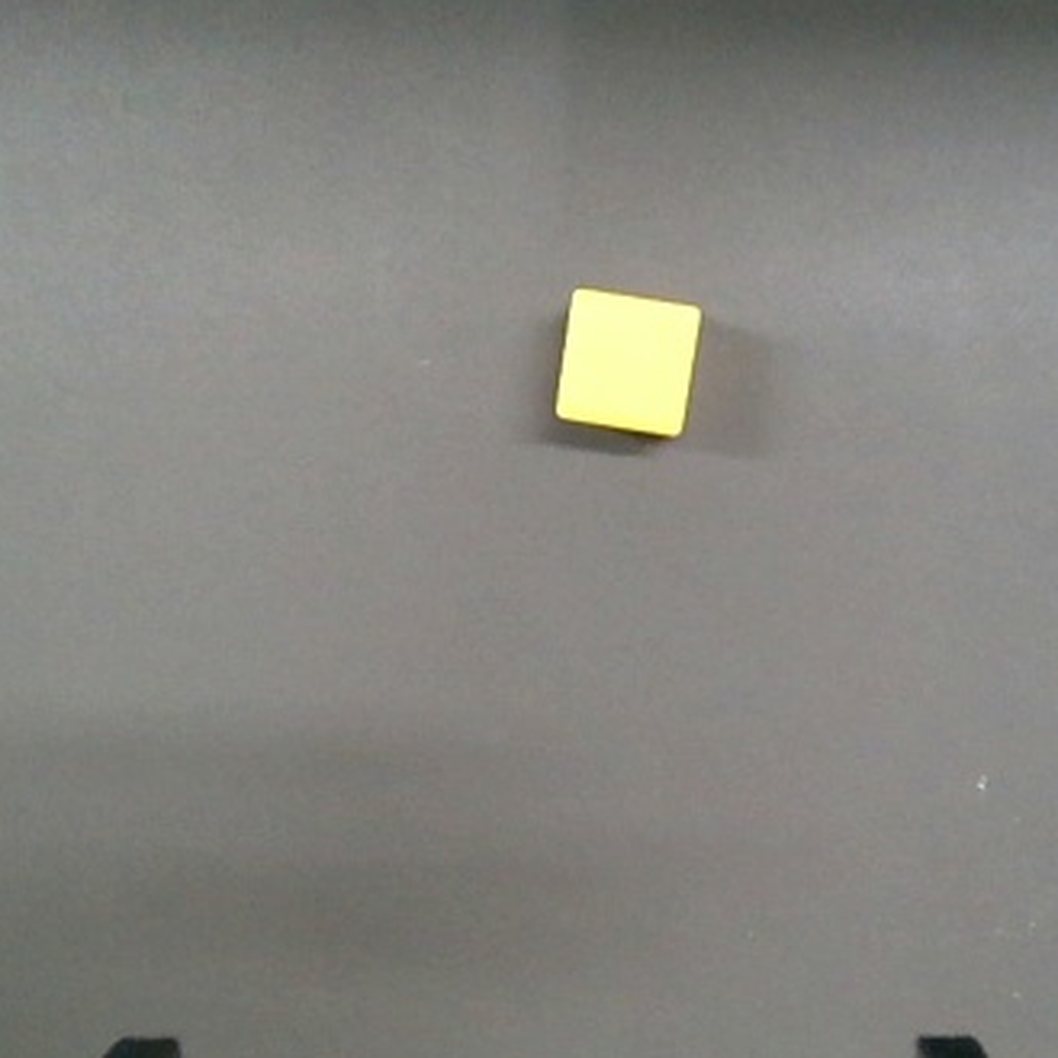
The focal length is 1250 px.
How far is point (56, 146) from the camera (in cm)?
53.0
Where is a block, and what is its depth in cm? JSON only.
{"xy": [625, 361], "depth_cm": 48.2}
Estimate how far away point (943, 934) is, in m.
0.571
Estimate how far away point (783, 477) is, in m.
0.536
